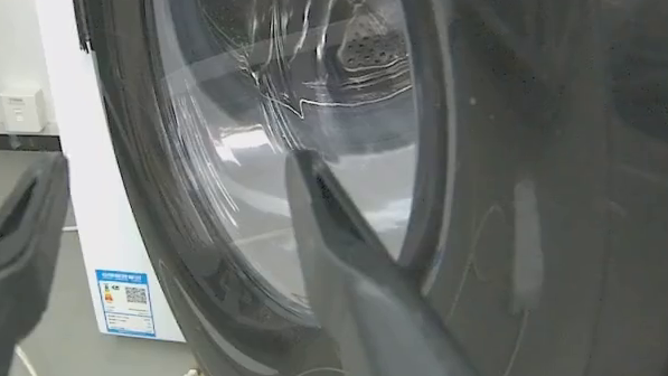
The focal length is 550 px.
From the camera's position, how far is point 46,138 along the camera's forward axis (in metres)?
1.127

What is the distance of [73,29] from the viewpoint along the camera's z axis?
0.467m

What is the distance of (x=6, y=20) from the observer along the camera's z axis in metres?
1.004

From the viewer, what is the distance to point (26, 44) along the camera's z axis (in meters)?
1.032

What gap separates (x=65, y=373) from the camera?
2.219 feet

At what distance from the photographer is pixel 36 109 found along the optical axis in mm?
1087

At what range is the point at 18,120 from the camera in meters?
1.104

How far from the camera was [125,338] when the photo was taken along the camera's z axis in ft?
2.402

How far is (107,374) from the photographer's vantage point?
685mm
